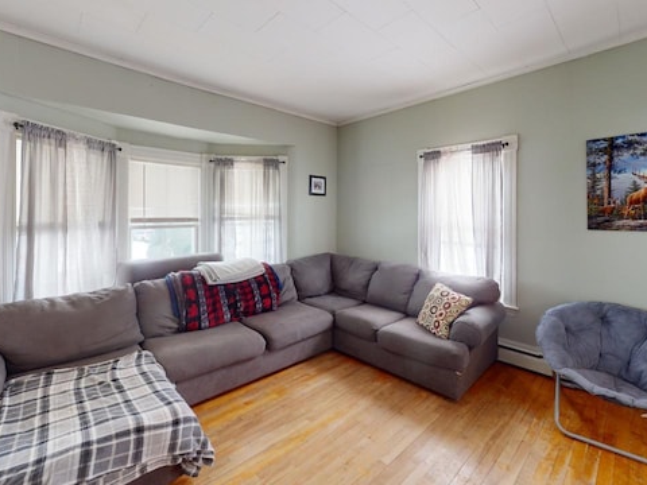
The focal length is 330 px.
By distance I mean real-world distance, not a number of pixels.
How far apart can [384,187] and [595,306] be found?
2.32 m

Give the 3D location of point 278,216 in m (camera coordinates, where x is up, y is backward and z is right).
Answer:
(0.33, -4.16, -0.56)

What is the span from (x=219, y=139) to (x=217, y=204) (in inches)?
28.8

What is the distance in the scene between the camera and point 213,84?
3.21 meters

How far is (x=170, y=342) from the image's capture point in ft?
8.01

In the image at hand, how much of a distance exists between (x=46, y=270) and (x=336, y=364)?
100.0 inches

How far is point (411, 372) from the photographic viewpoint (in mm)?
2688

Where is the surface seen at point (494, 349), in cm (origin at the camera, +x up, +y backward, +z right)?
(-97, -300, 155)

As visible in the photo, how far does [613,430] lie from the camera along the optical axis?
210cm

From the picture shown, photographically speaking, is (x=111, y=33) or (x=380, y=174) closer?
(x=111, y=33)

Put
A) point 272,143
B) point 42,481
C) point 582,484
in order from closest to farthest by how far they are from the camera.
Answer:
point 42,481 < point 582,484 < point 272,143

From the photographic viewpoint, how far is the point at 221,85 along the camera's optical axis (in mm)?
3242

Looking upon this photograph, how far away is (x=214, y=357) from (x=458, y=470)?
169 cm

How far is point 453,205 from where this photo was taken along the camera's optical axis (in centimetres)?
335

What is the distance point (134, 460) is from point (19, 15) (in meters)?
2.73

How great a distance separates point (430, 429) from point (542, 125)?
8.39ft

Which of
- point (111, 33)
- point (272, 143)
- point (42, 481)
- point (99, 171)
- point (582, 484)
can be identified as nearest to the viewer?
point (42, 481)

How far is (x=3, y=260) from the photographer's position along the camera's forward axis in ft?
7.79

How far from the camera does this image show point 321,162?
441 cm

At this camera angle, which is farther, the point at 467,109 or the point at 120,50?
the point at 467,109

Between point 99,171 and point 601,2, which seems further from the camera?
point 99,171

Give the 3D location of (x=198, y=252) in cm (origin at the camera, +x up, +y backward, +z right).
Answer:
(-12, -392, -146)

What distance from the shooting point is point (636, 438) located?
2018mm
